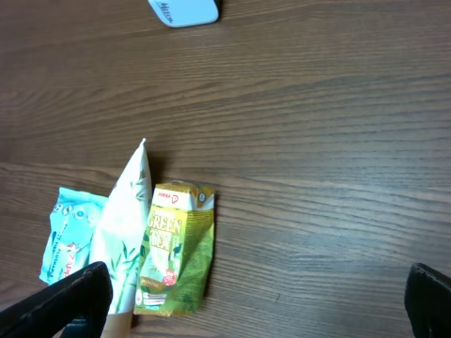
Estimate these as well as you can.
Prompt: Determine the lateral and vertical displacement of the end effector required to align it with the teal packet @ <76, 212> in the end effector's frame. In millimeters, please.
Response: It's 219 millimeters to the left and 130 millimeters down in the gripper's frame.

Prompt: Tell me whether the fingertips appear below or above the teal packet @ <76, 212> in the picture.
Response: In the picture, the fingertips are below the teal packet @ <76, 212>.

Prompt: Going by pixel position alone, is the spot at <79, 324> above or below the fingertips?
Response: In the image, the spot at <79, 324> is below the fingertips.

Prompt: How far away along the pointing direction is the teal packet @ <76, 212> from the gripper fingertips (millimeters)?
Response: 237 millimeters forward.

